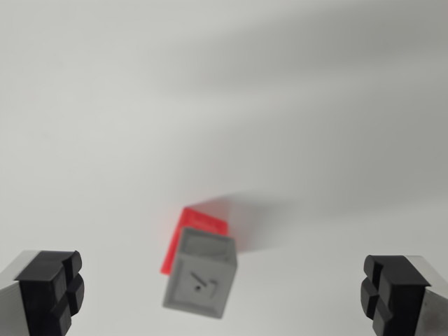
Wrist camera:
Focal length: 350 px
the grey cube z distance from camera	30.1 cm.
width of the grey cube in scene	5.2 cm.
